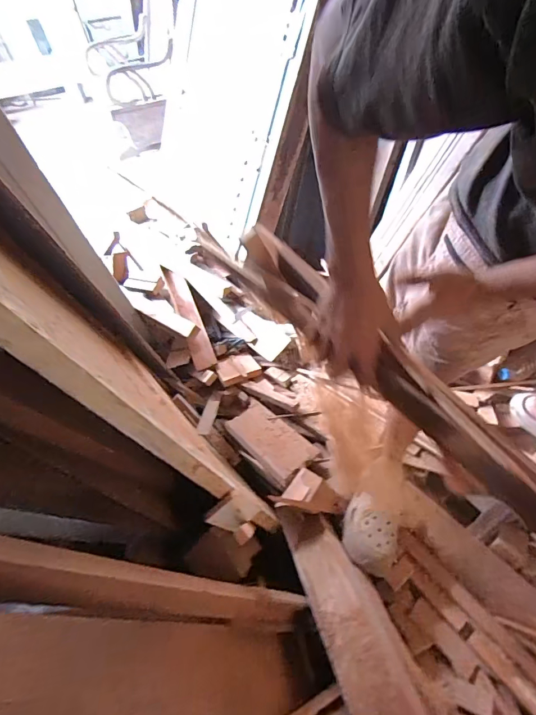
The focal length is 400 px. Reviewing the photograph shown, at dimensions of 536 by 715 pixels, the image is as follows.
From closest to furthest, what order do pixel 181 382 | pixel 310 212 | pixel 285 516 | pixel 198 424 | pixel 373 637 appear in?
1. pixel 373 637
2. pixel 285 516
3. pixel 198 424
4. pixel 181 382
5. pixel 310 212

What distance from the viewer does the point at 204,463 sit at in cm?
78.2

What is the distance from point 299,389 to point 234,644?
770 mm

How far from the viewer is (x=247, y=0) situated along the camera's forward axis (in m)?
1.060

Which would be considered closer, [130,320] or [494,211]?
[494,211]

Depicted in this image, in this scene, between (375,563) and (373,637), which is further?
(375,563)

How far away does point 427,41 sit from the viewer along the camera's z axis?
18.5 cm

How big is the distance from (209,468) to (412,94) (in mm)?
702

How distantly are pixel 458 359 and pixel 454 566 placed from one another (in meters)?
0.612

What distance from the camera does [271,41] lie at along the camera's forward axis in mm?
1172

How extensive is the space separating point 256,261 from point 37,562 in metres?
0.396

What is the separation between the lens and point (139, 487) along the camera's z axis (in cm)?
81.6

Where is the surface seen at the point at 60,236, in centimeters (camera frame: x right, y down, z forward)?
(-64.9, -40.3, 123.3)

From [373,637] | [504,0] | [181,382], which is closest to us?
[504,0]

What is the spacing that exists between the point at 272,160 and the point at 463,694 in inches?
60.19

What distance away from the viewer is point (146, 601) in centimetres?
51.1

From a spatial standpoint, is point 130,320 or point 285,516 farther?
point 130,320

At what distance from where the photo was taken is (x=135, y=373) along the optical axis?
3.428 ft

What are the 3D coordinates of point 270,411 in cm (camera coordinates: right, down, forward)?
(1.4, 14.0, 129.8)

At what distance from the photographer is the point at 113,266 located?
65.58 inches

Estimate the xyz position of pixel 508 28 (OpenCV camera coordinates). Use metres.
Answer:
(0.110, -0.152, 0.150)

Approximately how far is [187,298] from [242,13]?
3.443 feet

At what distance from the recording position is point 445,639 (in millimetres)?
958
